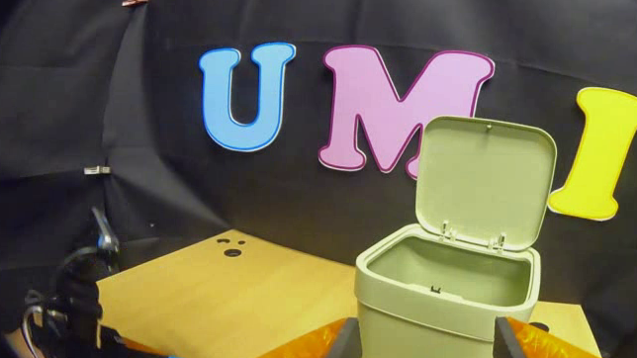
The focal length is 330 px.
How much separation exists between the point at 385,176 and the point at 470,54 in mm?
334

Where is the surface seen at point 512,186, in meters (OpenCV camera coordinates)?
(0.255, 0.010, 0.364)

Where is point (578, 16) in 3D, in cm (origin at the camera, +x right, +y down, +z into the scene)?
(43.8, -36.6, 36.7)

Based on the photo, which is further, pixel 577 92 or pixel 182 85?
pixel 182 85

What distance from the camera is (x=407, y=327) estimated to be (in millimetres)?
288

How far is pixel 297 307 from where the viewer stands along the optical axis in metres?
0.657

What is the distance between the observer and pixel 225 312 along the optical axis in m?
0.633

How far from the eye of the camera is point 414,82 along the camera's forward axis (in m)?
0.573

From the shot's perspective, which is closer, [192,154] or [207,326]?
[207,326]

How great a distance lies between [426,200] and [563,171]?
0.958ft

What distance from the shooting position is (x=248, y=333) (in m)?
0.564

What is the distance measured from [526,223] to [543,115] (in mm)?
260

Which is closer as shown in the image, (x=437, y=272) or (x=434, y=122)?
(x=434, y=122)

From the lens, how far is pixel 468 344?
24.4cm

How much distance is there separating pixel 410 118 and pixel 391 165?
4.78 inches

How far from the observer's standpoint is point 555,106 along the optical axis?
0.441 meters

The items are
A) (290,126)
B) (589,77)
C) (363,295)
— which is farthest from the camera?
(290,126)

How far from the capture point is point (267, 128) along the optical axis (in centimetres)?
76.9

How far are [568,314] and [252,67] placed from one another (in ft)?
3.341

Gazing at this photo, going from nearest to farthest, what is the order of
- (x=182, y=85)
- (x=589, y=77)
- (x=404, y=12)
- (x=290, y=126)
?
(x=589, y=77) < (x=404, y=12) < (x=290, y=126) < (x=182, y=85)

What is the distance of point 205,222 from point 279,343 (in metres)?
0.615

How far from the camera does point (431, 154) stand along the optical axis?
1.420 ft

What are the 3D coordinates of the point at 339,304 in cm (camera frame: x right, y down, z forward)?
(3.1, 31.5, 66.6)
